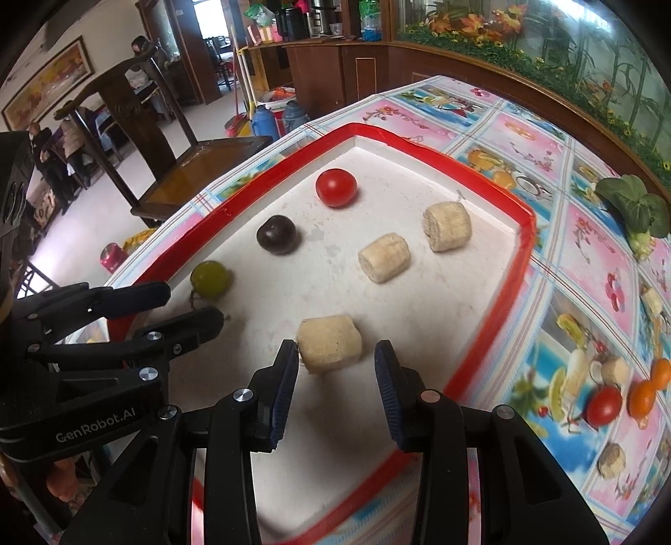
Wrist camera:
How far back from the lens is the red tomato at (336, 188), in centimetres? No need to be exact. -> 18 cm
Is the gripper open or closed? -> The gripper is open.
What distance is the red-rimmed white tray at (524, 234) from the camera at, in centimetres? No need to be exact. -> 16 cm
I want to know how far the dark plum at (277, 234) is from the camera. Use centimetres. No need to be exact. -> 17 cm
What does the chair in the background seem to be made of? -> Dark wood
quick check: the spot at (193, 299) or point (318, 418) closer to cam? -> point (318, 418)
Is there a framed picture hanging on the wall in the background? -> Yes, there is.
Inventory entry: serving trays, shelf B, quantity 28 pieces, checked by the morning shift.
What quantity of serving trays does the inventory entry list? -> The entry lists 28 pieces.
